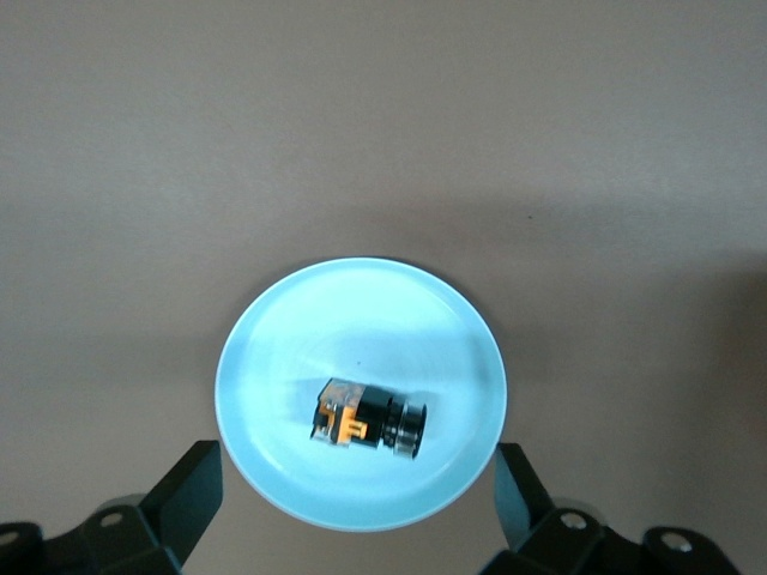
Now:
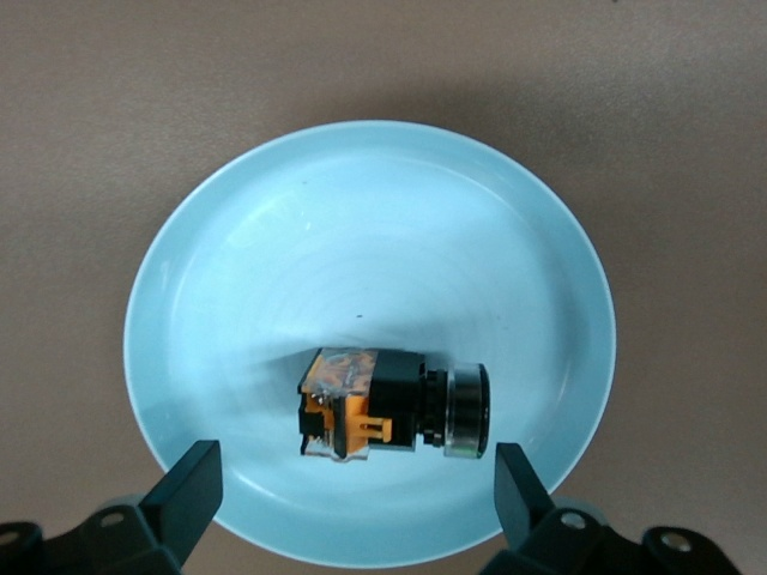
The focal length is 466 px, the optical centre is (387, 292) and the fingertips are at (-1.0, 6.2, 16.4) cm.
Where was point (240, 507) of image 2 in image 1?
[262, 469]
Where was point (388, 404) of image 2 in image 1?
[367, 415]
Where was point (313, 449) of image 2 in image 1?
[318, 435]
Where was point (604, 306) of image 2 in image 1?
[501, 380]
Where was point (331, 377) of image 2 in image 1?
[337, 394]
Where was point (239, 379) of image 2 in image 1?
[278, 388]
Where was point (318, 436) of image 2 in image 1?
[323, 427]
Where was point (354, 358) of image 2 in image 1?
[351, 387]
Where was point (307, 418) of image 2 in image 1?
[318, 416]
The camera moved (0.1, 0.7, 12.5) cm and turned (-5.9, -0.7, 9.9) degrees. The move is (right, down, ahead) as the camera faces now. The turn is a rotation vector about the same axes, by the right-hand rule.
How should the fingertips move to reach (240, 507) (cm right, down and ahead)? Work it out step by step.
In image 1: (262, 469)
Lens distortion: small
Corrected for the turn = (262, 469) rotated by (5.9, 0.7, -9.9) degrees = (299, 433)
Shift in y = 433 - 507 = -74 px
Pixels from centre = 433 - 292 = 141 px
Depth = (focal length * move down - pixels from centre * move ahead) / shift = (466 * 0.7 - 141 * 12.5) / (-74) = (326.2 - 1762.5) / (-74) = -1436.3 / (-74) = 19.4 cm
Right of the camera = (x - centre x) * depth / focal length = (240 - 387) * 19.4 / 466 = -6.1 cm
Down from the camera = (y - centre y) * depth / focal length = (507 - 292) * 19.4 / 466 = 9.0 cm
From the fingertips = (right, down, depth) - fingertips = (-6.1, 9.0, 19.4) - (-1.0, 6.2, 16.4) = (-5.1, 2.8, 3.0) cm
If I closed now, would that point be between the fingertips? no
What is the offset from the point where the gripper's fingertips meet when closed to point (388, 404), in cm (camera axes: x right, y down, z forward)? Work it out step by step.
In image 1: (367, 415)
Lens distortion: small
Corrected for the turn = (367, 415) rotated by (5.9, 0.7, -9.9) degrees = (390, 366)
Shift in y = 366 - 404 = -38 px
Pixels from centre = 366 - 292 = 74 px
Depth = (focal length * move down - pixels from centre * move ahead) / shift = (466 * 0.7 - 74 * 12.5) / (-38) = (326.2 - 925) / (-38) = -598.8 / (-38) = 15.8 cm
Right of the camera = (x - centre x) * depth / focal length = (388 - 387) * 15.8 / 466 = 0.0 cm
Down from the camera = (y - centre y) * depth / focal length = (404 - 292) * 15.8 / 466 = 3.8 cm
From the fingertips = (right, down, depth) - fingertips = (0.0, 3.8, 15.8) - (-1.0, 6.2, 16.4) = (1.0, -2.4, -0.6) cm
If I closed now, would that point be between the fingertips? no
